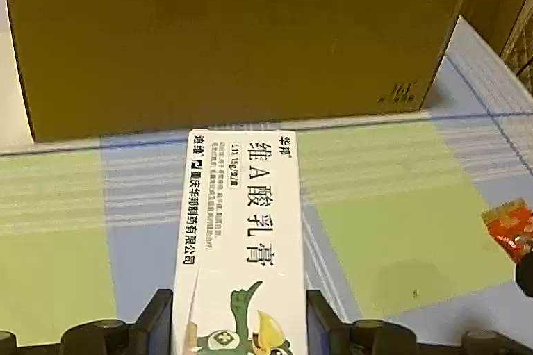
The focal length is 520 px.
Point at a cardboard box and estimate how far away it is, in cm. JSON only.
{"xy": [133, 30], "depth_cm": 32.6}
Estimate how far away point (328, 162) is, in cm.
40.7
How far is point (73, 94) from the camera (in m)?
0.35
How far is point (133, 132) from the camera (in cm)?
39.8
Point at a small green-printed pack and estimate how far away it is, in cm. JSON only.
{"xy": [240, 344], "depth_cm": 13.5}
